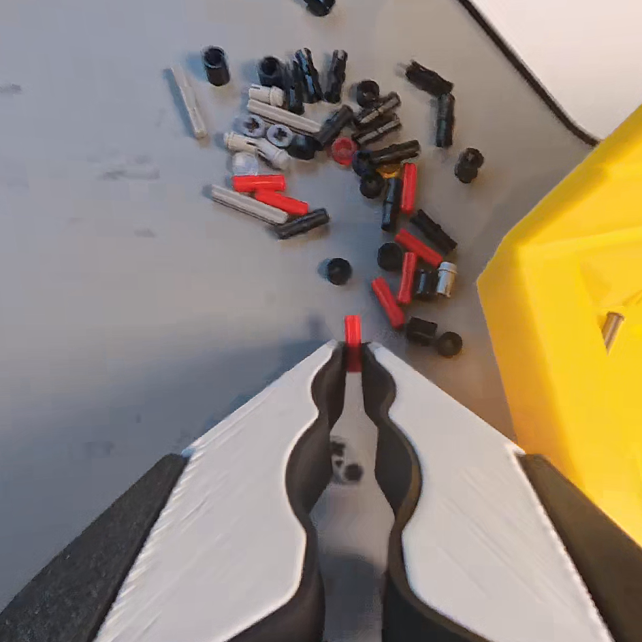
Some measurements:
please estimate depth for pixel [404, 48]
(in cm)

Maybe 19.7 centimetres.

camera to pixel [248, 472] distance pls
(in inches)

Its depth is about 3.5 inches.

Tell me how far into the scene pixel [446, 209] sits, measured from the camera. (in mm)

Looks like 181 millimetres.

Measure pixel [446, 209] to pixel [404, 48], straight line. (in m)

Estimated: 0.057 metres.

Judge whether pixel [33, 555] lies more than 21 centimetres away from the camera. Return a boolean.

False

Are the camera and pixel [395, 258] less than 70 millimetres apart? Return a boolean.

False

